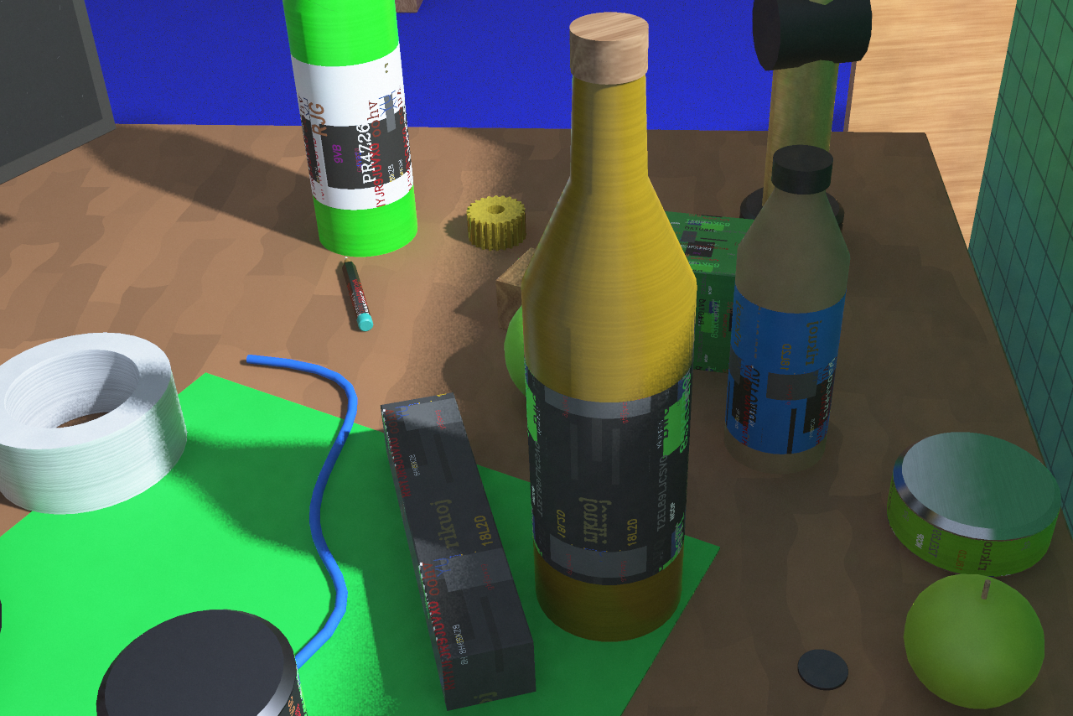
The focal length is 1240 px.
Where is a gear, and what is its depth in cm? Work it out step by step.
Position in the image: (496, 223)
Opposite edges: (468, 225), (525, 221)
Size in pixels = sqrt((525 - 468)**2 + (225 - 221)**2) = 57 px
Actual size ~ 4.3 cm
Depth = focal length * actual size / size in pixels = 1240 * 4.3 / 57 = 93.5 cm
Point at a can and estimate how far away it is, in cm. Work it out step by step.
Position in the image: (972, 504)
Opposite edges: (890, 484), (1054, 525)
Size in pixels = sqrt((1054 - 890)**2 + (525 - 484)**2) = 169 px
Actual size ~ 8.2 cm
Depth = focal length * actual size / size in pixels = 1240 * 8.2 / 169 = 60.2 cm
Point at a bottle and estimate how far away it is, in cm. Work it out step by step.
Position in the image: (786, 319)
Opposite edges: (733, 305), (842, 313)
Size in pixels = sqrt((842 - 733)**2 + (313 - 305)**2) = 109 px
Actual size ~ 5.7 cm
Depth = focal length * actual size / size in pixels = 1240 * 5.7 / 109 = 64.8 cm
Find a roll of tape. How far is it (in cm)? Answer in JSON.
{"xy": [99, 446], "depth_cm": 68.7}
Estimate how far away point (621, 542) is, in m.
0.58
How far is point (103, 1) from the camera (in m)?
3.39
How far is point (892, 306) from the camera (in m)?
0.85
